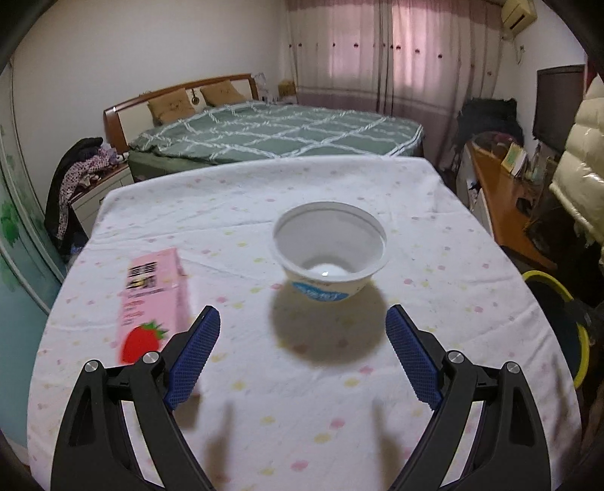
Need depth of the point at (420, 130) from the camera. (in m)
1.580
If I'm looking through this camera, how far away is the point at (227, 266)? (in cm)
22.4
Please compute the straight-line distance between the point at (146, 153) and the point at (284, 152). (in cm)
123.1
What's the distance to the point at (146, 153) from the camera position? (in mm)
1408
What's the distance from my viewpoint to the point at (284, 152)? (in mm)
1000
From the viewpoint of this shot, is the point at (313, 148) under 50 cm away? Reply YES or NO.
NO
